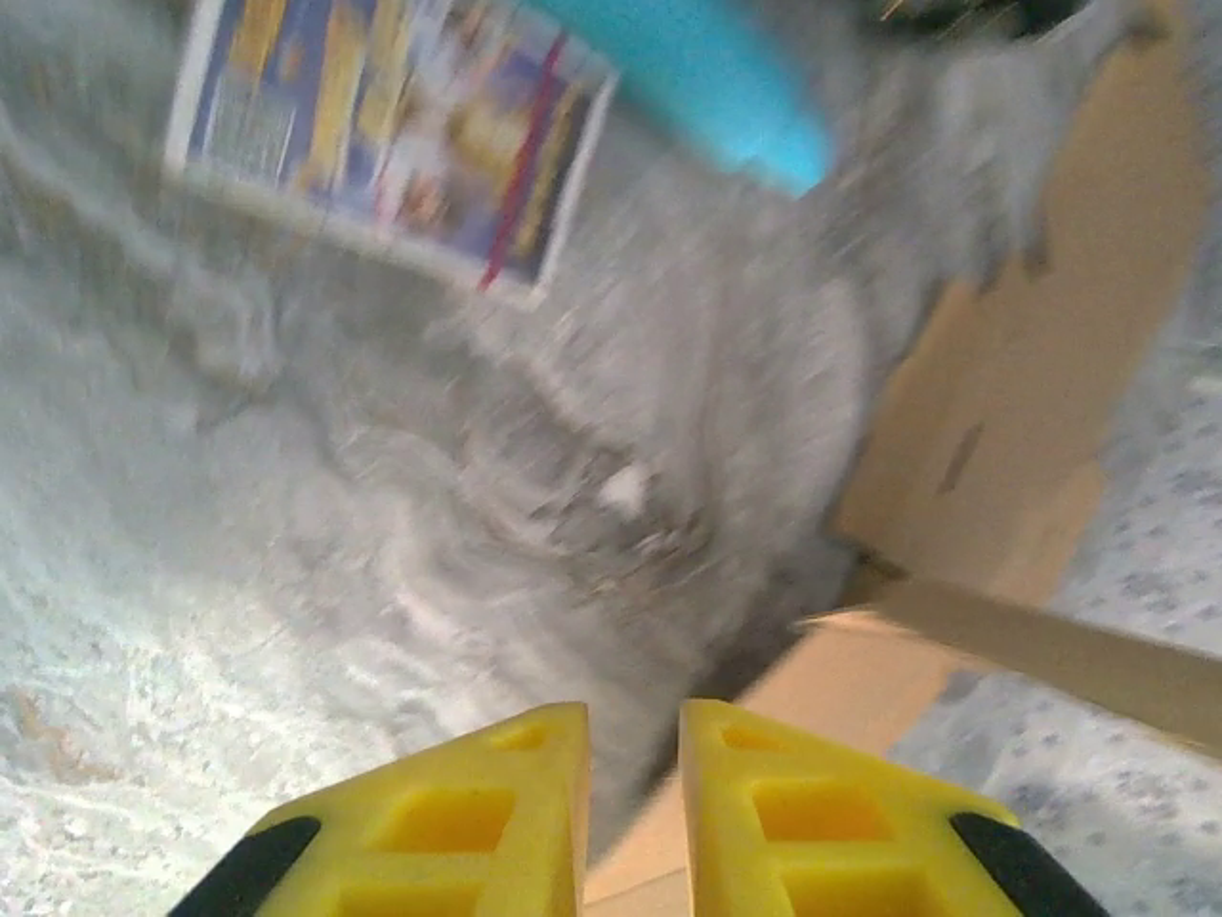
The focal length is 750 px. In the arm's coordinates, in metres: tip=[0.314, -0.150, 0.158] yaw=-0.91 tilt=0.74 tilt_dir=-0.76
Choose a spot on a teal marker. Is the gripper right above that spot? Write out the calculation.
Teal marker: at (701, 67)
Where the gripper would land: (281, 474)
Error right in the image ~ 0.107 m
Error up in the image ~ 0.094 m
Image right, in the arm's axes = (cos(yaw), sin(yaw)) = (cos(-0.91), sin(-0.91)) = (0.614, -0.790)
Image up, in the arm's axes = (-sin(yaw), cos(yaw)) = (0.790, 0.614)
Move = error right * image right + error up * image up = 0.107 * (0.614, -0.790) + 0.094 * (0.790, 0.614) = (0.140, -0.027) m
New position = tip + move = (0.314, -0.150) + (0.140, -0.027) = (0.454, -0.177) m
Length of the move = sqrt(0.140**2 + (-0.027)**2) = 0.143 m
Lined up (within 0.02 m)? 0.143 >= 0.02, so no
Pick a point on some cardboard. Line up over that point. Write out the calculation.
Cardboard: at (978, 482)
Where the gripper would land: (281, 474)
Error right in the image ~ 0.379 m
Error up in the image ~ -0.099 m
Image right, in the arm's axes = (cos(yaw), sin(yaw)) = (cos(-0.91), sin(-0.91)) = (0.614, -0.790)
Image up, in the arm's axes = (-sin(yaw), cos(yaw)) = (0.790, 0.614)
Move = error right * image right + error up * image up = 0.379 * (0.614, -0.790) + (-0.099) * (0.790, 0.614) = (0.154, -0.360) m
New position = tip + move = (0.314, -0.150) + (0.154, -0.360) = (0.468, -0.510) m
Length of the move = sqrt(0.154**2 + (-0.360)**2) = 0.392 m
Lined up already (within 0.02 m)? 0.392 >= 0.02, so no
